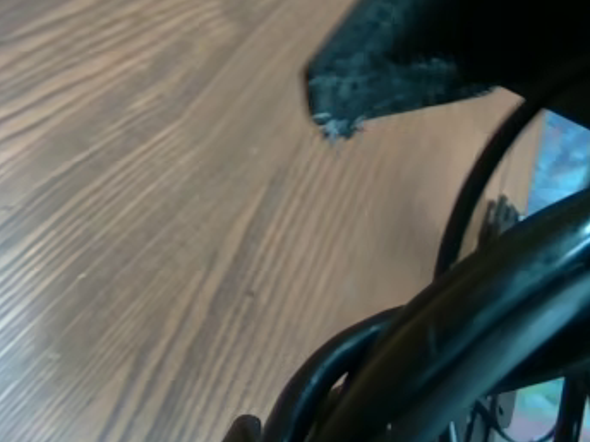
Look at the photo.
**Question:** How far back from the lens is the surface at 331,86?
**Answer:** It's 5 inches away.

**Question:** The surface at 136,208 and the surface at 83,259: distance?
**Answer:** I get 2 inches.

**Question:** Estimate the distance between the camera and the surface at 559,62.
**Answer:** Looks like 6 inches.

